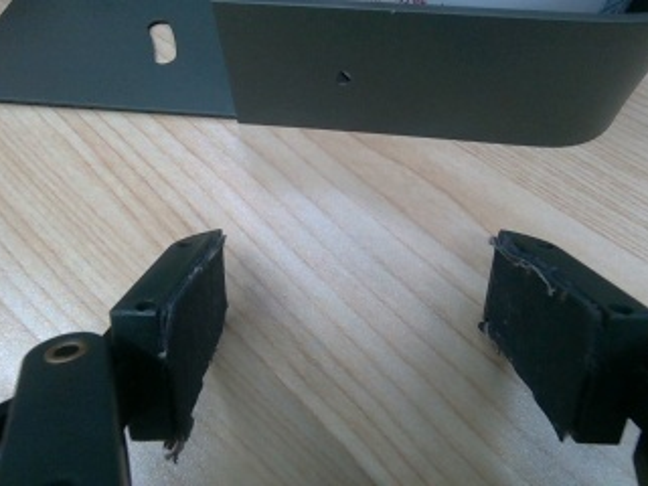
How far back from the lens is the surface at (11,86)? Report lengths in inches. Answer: The depth is 5.7 in.
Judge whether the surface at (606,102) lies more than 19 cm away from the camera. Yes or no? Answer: No
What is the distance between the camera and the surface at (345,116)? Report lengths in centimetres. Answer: Depth: 13.1 cm.
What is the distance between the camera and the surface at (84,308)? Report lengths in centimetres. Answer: 10.8 cm from the camera.
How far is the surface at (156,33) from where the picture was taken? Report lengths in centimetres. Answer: Roughly 15.9 cm from the viewpoint.
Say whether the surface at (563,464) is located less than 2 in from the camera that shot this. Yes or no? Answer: No
